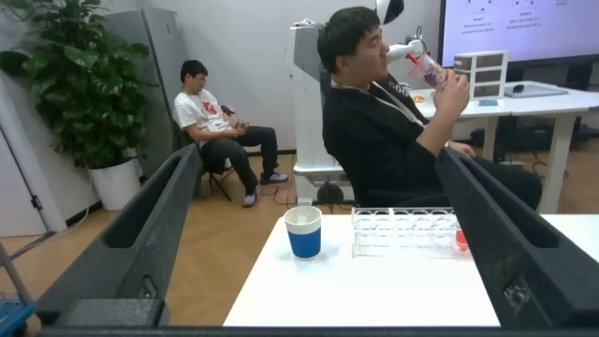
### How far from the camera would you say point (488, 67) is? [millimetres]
1872 millimetres.

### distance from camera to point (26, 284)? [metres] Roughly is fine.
1.82 metres.

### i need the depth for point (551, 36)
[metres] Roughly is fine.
2.55 metres.

